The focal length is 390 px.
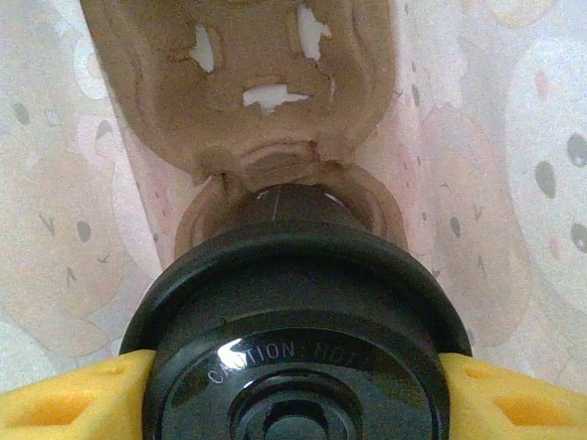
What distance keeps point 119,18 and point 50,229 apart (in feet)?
0.25

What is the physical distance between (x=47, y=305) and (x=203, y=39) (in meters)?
0.11

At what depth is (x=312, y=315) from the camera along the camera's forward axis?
0.221ft

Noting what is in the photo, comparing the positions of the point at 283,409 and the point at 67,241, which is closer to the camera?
the point at 283,409

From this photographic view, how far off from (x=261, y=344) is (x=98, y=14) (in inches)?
5.09

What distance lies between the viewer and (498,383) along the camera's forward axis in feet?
0.24

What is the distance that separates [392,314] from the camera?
0.238 feet

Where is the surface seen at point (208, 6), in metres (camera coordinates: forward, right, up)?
(0.144, -0.031, 0.079)

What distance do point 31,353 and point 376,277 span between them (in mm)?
95

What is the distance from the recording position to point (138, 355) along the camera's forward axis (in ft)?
0.28

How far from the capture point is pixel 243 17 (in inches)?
5.78

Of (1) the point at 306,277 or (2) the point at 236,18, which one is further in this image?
(2) the point at 236,18

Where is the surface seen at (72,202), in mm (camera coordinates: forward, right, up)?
(129, -74, 6)

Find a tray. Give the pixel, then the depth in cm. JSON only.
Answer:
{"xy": [153, 79], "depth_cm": 14.7}

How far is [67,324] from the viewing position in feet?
0.39

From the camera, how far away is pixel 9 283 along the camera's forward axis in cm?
10.2

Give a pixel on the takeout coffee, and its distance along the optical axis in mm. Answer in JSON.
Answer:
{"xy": [293, 377], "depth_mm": 70}

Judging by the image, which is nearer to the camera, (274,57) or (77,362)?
(77,362)

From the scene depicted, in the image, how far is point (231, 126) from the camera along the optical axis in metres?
0.16
